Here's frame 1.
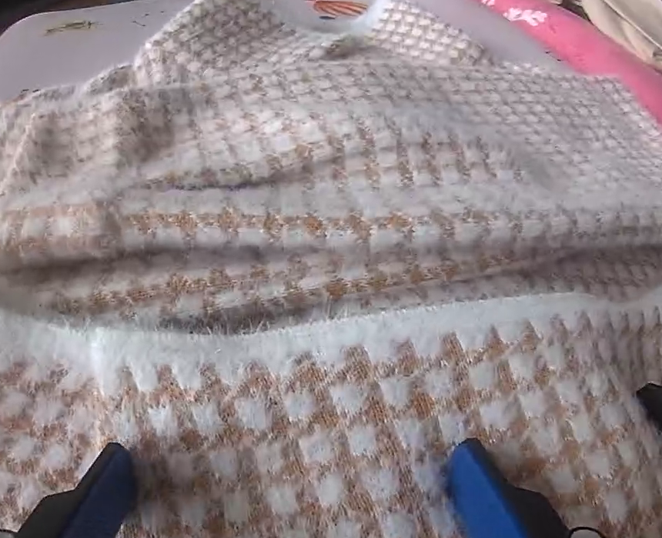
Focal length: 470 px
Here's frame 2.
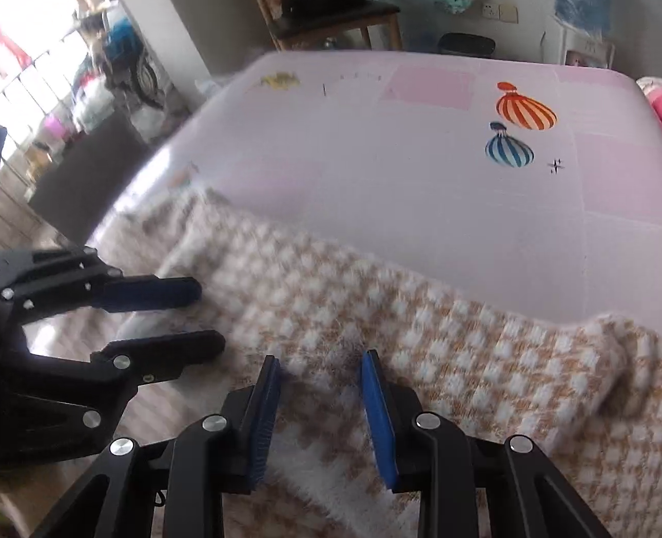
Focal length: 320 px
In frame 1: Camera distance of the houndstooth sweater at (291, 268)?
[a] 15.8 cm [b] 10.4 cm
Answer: [a] 15.8 cm
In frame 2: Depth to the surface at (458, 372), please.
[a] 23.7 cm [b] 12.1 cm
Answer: [b] 12.1 cm
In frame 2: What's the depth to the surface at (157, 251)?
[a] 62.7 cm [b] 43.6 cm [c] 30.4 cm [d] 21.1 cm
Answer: [d] 21.1 cm
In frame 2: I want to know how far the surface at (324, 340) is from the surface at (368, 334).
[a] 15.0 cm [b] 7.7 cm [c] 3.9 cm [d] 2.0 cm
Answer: [d] 2.0 cm
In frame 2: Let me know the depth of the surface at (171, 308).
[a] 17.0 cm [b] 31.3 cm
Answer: [a] 17.0 cm
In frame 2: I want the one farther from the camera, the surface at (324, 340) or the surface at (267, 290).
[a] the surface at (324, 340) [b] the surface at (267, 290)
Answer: [b] the surface at (267, 290)
